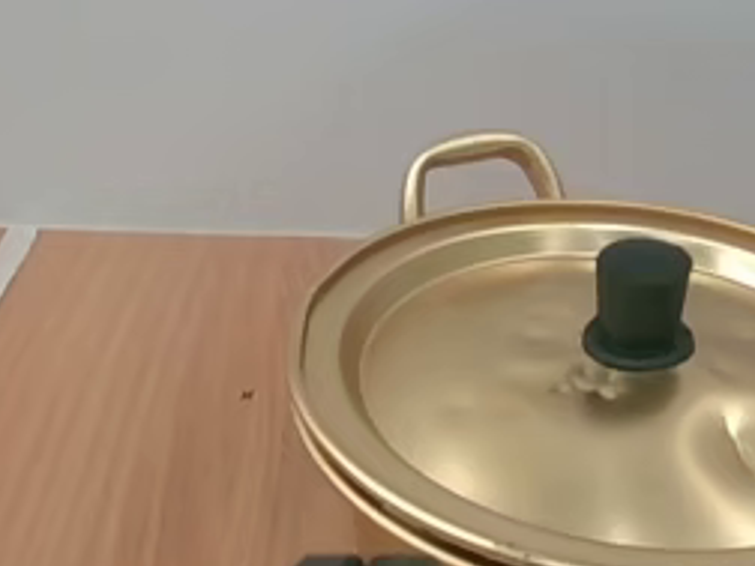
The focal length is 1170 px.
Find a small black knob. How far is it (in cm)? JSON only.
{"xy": [645, 306], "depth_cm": 27.4}
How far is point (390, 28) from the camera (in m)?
0.447
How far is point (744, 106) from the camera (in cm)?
47.2
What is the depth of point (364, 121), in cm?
46.7
